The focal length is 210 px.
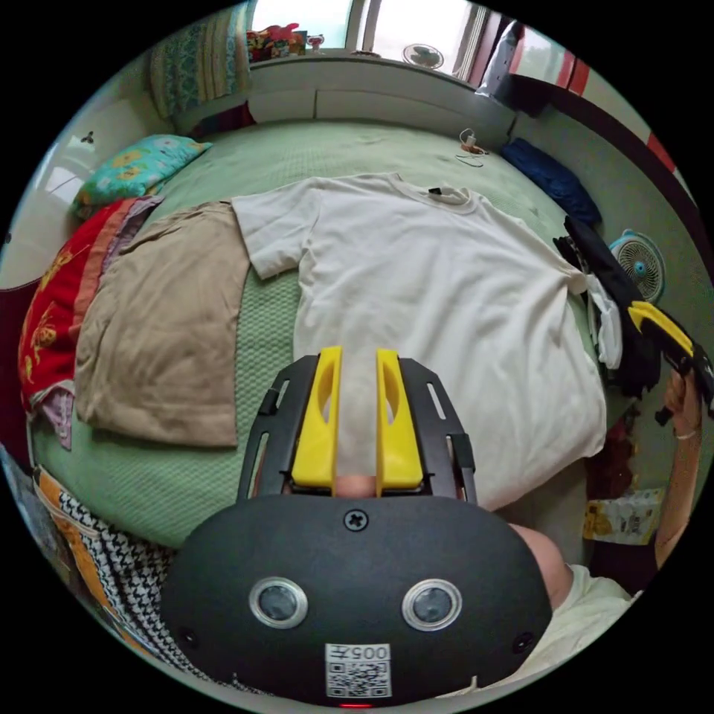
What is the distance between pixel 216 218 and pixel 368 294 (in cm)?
27.3

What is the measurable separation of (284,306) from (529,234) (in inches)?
21.01

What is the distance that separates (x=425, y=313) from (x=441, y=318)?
0.075 feet

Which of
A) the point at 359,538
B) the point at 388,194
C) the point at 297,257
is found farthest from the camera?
the point at 388,194

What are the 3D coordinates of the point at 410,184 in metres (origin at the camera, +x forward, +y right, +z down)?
(0.337, 0.103, -0.370)

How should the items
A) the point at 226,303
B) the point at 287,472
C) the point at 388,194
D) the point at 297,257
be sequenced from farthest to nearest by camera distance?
the point at 388,194 > the point at 297,257 > the point at 226,303 > the point at 287,472

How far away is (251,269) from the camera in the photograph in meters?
0.237

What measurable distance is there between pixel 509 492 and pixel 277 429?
0.304 metres

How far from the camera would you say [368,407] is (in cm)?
21.3

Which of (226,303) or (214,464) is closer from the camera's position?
(214,464)

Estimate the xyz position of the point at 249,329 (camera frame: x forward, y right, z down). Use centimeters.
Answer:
(21.9, -12.9, -3.6)

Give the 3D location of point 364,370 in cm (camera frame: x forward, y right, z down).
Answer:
(22.3, 0.3, 1.0)

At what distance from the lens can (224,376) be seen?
0.649 ft

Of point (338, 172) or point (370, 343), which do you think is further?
point (338, 172)

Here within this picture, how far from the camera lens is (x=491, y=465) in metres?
0.205

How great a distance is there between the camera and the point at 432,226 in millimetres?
308

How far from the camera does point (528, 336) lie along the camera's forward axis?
25.8 centimetres

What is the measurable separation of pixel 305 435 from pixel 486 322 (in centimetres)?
28.1

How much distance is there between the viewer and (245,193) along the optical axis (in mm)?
315

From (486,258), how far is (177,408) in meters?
0.495

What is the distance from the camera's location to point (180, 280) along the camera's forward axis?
196mm

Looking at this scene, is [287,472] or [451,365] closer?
[287,472]

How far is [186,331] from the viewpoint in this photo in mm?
184
